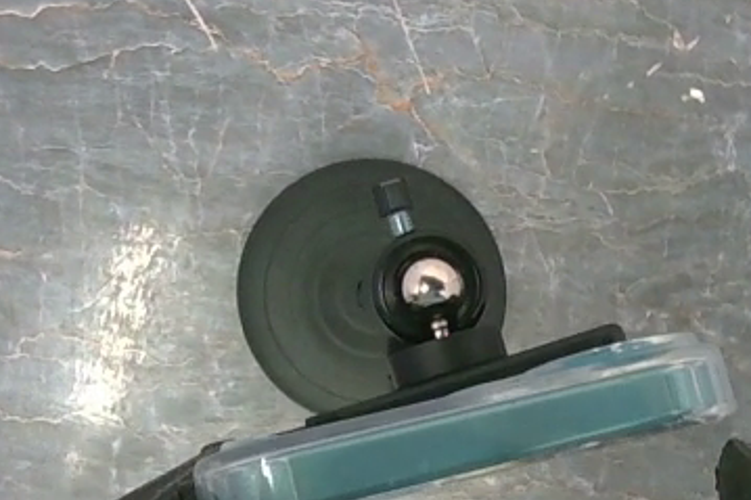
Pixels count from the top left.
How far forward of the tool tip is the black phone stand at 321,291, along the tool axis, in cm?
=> 15.9 centimeters
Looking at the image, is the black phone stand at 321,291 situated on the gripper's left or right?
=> left
